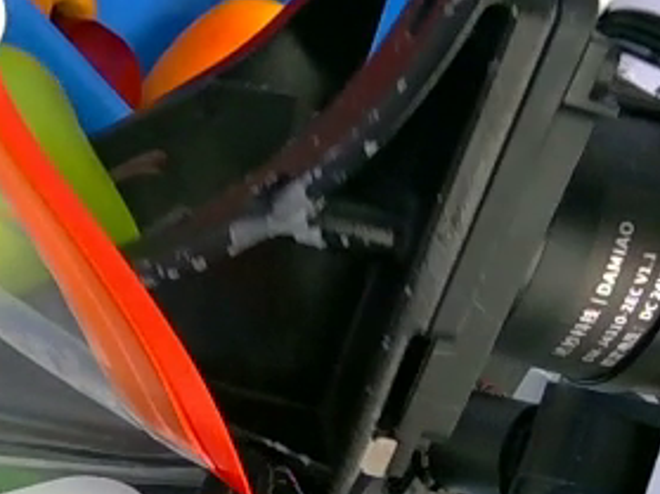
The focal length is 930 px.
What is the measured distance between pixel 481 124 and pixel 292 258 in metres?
0.036

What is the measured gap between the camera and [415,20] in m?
0.123

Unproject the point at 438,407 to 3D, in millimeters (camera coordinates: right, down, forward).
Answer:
(19, 28, 161)

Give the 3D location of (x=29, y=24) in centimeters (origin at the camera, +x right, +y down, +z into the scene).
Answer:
(-7.4, -5.4, 22.9)

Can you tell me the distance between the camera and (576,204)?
0.164 metres

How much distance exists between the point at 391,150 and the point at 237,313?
38 mm

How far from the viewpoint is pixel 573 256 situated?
0.164 m

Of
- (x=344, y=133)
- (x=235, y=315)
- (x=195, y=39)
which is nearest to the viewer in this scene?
(x=344, y=133)

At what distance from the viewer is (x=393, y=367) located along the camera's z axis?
0.451ft

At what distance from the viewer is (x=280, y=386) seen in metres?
0.153

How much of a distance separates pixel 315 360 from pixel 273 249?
0.82 inches

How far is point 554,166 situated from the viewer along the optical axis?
0.464 ft

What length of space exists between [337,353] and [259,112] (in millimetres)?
90

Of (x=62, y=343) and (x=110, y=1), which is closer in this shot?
(x=62, y=343)

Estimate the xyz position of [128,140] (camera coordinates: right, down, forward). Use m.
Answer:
(-0.048, -0.025, 0.221)

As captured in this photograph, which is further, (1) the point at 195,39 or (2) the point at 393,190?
(1) the point at 195,39

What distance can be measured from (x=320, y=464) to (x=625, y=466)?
1.129 ft

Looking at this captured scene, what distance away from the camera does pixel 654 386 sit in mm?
184

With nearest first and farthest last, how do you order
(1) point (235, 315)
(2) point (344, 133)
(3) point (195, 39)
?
(2) point (344, 133) < (1) point (235, 315) < (3) point (195, 39)

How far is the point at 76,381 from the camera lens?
6.03 inches

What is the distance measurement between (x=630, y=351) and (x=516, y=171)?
0.061 metres

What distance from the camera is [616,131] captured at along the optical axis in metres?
0.171

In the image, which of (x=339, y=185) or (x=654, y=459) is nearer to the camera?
(x=339, y=185)
